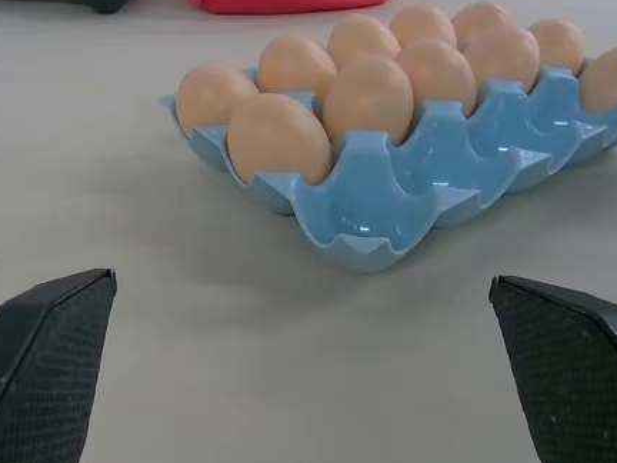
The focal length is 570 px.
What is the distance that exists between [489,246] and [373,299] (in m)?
0.06

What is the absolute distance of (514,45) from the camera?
0.27m

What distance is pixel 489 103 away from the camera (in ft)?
0.84

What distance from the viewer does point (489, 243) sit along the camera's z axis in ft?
0.77

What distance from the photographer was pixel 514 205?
257mm

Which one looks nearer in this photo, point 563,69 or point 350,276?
point 350,276

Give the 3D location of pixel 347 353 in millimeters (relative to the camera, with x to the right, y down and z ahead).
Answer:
(12, 39, 180)

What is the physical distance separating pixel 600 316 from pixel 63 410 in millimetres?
73

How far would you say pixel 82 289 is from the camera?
0.08 meters

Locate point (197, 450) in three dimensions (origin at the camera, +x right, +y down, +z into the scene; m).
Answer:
(-0.029, 0.058, 0.145)

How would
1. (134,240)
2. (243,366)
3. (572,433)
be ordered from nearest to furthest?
1. (572,433)
2. (243,366)
3. (134,240)

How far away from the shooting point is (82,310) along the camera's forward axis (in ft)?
0.27

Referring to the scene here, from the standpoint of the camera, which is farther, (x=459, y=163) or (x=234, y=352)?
(x=459, y=163)

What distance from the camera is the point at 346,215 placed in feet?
0.69

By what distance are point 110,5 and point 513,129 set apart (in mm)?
365

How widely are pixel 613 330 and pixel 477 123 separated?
194 mm

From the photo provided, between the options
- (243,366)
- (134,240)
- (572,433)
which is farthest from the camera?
(134,240)

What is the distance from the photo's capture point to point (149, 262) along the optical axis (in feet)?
0.71

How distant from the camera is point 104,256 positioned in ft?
0.71

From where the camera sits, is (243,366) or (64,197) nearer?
(243,366)

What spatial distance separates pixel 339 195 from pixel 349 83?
0.05 meters

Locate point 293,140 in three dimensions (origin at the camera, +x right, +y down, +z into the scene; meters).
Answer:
(-0.006, -0.033, 0.209)
